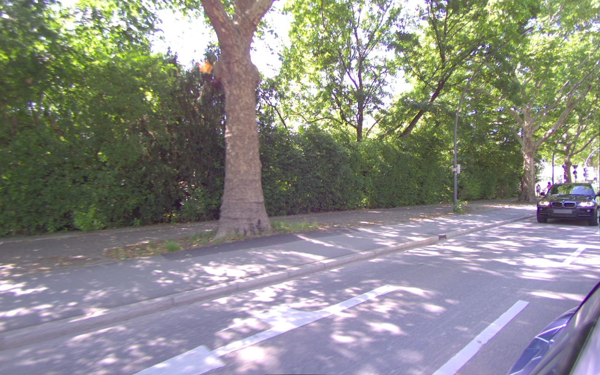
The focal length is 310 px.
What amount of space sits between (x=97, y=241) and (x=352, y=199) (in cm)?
1165

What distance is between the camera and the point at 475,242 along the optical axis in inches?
332

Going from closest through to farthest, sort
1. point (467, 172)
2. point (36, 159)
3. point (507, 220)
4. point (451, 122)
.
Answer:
1. point (36, 159)
2. point (507, 220)
3. point (451, 122)
4. point (467, 172)

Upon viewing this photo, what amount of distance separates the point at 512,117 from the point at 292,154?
87.5 feet

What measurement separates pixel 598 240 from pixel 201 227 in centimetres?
1128

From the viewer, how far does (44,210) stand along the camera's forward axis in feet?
25.9

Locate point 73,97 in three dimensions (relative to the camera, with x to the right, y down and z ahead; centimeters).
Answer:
(-580, -218, 809)

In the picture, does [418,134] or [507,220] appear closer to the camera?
[507,220]

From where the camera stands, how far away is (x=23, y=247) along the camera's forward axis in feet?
22.1

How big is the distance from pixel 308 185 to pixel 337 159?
191 centimetres

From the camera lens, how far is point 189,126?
33.6ft

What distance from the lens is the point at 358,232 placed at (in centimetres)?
890

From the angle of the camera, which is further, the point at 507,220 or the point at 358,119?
the point at 358,119

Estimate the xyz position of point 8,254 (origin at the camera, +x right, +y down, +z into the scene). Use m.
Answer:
(-5.59, 1.33, 6.03)

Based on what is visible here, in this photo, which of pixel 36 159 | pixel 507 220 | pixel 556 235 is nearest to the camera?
pixel 36 159

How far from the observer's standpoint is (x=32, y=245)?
6970 mm

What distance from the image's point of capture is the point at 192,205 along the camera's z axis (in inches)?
414

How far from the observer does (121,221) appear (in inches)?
362

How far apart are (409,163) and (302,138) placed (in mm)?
8922

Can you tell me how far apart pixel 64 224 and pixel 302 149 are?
883 centimetres

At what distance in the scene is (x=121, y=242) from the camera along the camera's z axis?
733cm

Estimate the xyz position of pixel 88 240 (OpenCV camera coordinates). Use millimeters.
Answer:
(-5012, 1325, 7492)

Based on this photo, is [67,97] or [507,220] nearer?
[67,97]
